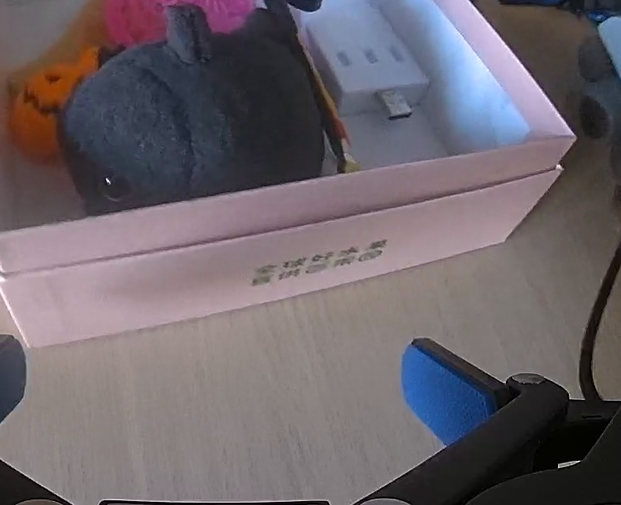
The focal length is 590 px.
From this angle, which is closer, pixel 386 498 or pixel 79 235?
pixel 386 498

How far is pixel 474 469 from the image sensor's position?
0.07m

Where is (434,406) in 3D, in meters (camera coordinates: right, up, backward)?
(0.027, -0.032, -0.121)

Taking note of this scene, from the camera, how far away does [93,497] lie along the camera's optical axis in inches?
6.19

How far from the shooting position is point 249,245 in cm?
16.2

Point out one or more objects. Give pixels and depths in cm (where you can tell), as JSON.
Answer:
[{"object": "grey plush", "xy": [187, 129], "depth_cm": 15.2}, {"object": "white adapter", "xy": [368, 58], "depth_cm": 25.6}, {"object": "orange pumpkin toy", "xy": [41, 110]}]

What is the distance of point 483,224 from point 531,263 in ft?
0.14

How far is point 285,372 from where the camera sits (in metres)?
0.19

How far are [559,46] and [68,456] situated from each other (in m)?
0.36

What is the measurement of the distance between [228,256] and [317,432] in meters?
0.07

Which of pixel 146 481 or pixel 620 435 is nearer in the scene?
pixel 620 435

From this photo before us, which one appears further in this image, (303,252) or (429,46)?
(429,46)

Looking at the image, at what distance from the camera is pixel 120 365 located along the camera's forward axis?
18.0cm

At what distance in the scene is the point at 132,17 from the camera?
0.22 m

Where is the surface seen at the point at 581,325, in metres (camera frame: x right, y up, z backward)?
(0.118, -0.032, -0.235)

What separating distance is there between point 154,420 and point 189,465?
1.8 centimetres

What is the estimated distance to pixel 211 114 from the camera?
15.6cm

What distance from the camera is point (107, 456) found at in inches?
6.48
